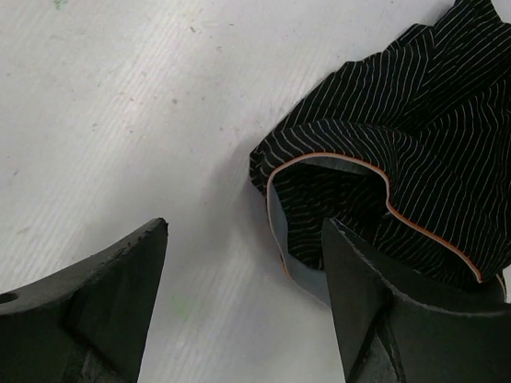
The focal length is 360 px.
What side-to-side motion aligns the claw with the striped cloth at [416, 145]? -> 0.101 meters to the right
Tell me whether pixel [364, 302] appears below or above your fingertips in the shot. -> below
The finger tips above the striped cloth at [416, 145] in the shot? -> no
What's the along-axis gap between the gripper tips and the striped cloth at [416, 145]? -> 0.073 meters
